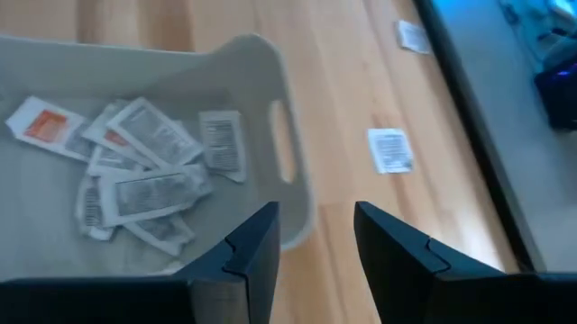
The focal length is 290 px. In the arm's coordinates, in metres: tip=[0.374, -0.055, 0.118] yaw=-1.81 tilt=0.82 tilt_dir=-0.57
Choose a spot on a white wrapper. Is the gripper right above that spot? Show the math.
White wrapper: at (45, 125)
Where the gripper would land: (251, 252)
Gap right in the picture ≈ -0.146 m
Gap up in the picture ≈ 0.072 m
Picture right, in the arm's axes = (cos(yaw), sin(yaw)) = (cos(-1.81), sin(-1.81)) = (-0.237, -0.972)
Picture up, in the arm's axes = (-sin(yaw), cos(yaw)) = (0.972, -0.237)
Move = gap right × picture right + gap up × picture up = -0.146 × (-0.237, -0.972) + 0.072 × (0.972, -0.237) = (0.105, 0.125) m
Goal = tip + move = (0.374, -0.055) + (0.105, 0.125) = (0.479, 0.070) m
Distance to move = √(0.105² + 0.125²) = 0.163 m
Lined up (within 0.02 m)? 0.163 ≥ 0.02, so no
